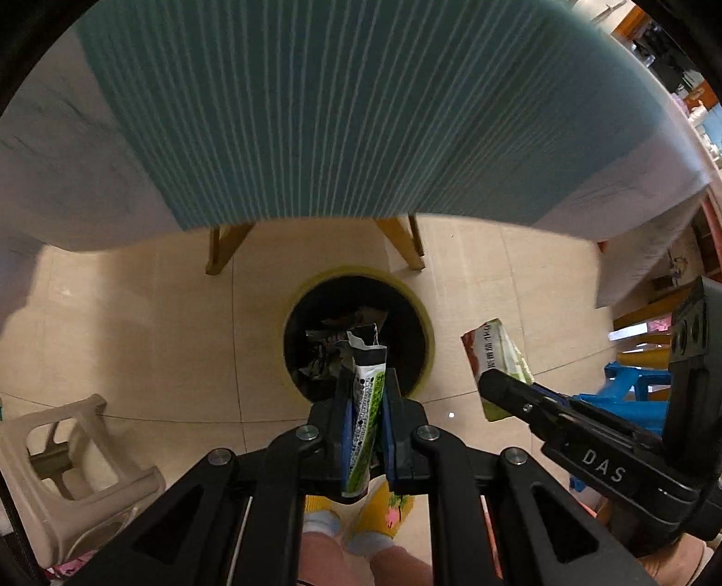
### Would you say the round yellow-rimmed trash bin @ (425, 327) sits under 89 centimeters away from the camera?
yes

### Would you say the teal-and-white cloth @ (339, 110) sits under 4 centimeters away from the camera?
no

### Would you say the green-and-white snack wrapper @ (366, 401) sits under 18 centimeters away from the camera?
yes

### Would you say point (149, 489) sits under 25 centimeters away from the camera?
no

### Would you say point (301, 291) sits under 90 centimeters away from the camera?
yes

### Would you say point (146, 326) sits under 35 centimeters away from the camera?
no

